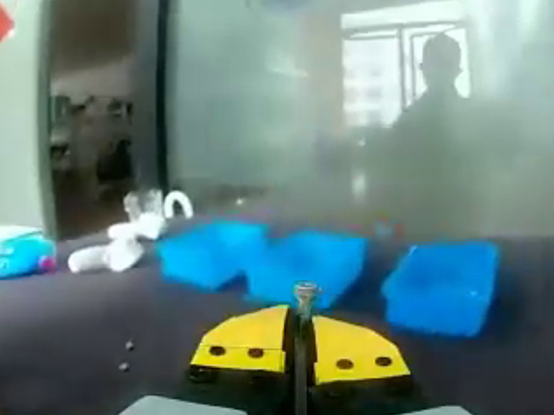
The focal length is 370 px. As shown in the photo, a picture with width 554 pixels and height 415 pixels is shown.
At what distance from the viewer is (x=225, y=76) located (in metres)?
0.88

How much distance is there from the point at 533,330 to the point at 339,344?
1.182ft

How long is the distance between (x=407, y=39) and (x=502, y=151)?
28.0 cm

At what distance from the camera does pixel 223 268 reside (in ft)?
1.78

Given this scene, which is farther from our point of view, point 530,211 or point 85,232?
point 85,232

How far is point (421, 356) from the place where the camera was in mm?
331

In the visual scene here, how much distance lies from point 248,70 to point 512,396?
81.7 cm

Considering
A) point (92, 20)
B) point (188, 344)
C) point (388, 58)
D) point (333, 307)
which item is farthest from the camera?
point (92, 20)

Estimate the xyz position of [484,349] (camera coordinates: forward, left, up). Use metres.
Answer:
(0.317, -0.202, -0.154)

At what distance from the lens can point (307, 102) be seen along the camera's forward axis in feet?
2.53

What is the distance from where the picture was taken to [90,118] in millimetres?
1384

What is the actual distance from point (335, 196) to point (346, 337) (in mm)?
702

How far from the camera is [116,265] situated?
1.939 ft

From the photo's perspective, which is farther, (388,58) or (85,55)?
(85,55)

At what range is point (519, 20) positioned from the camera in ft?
1.62

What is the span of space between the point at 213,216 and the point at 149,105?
0.36m

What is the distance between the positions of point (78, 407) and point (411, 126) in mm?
679

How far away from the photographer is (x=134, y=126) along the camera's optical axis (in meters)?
1.03

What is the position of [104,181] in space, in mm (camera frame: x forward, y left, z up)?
(1464, 735, 85)

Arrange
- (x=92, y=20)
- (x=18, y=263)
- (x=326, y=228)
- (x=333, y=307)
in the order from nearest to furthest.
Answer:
(x=333, y=307)
(x=18, y=263)
(x=326, y=228)
(x=92, y=20)

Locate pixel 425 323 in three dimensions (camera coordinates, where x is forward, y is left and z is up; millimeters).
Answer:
(374, -158, -133)

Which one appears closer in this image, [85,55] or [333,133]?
[333,133]

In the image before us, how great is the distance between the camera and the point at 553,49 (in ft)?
1.57
